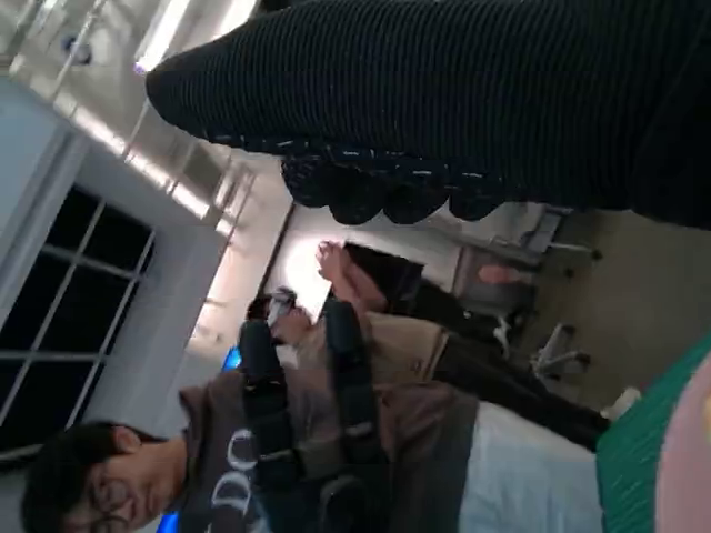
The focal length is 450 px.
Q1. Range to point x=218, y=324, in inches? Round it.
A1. 168 in, roughly.

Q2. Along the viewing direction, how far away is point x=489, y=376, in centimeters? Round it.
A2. Maybe 169 cm.

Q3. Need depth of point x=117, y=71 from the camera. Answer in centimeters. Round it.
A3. Approximately 263 cm.

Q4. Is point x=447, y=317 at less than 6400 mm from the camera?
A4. yes

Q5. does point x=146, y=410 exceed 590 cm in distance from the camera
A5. no

